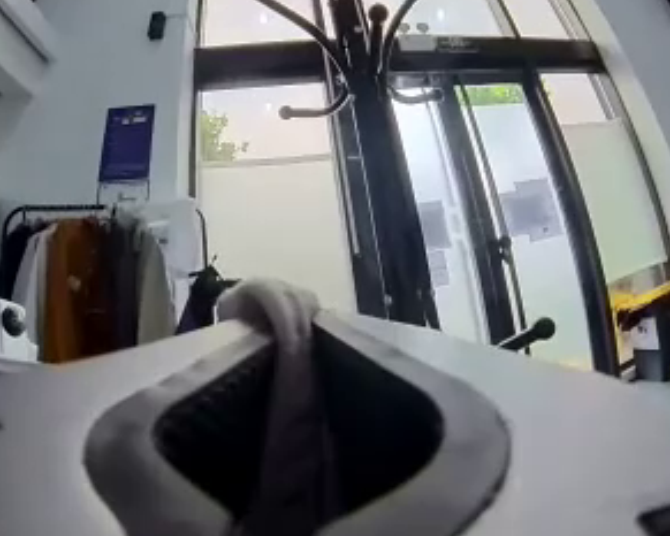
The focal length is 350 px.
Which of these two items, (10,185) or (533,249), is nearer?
(10,185)

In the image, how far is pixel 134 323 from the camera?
1270 millimetres

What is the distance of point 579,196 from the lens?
218.9 cm

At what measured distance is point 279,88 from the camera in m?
2.055

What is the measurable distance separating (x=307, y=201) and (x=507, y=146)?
144.5 cm

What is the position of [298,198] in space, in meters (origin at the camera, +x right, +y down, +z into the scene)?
(-0.216, -0.400, 2.028)

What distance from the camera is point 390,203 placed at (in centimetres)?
38.4

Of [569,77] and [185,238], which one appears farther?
[569,77]

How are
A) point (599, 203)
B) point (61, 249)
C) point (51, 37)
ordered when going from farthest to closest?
1. point (599, 203)
2. point (51, 37)
3. point (61, 249)

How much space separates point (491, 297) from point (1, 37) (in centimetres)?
322.2

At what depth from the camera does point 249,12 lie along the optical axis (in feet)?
6.730

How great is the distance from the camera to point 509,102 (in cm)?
223.4

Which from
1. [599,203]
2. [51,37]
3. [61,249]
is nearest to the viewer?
[61,249]

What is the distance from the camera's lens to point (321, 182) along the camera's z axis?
205.5 cm

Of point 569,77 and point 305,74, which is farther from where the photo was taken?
point 569,77

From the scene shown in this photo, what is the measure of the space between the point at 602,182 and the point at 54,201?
11.948 ft

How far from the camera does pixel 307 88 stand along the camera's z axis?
208.0cm

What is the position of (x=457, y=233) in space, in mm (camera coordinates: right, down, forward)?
(749, -187, 2125)

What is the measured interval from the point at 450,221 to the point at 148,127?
1.856 metres

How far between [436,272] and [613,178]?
1.716 meters

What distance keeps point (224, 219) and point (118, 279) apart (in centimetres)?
76.7

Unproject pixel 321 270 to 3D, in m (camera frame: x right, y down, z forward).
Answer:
(-0.077, 0.015, 2.021)

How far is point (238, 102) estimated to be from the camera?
201.3 cm
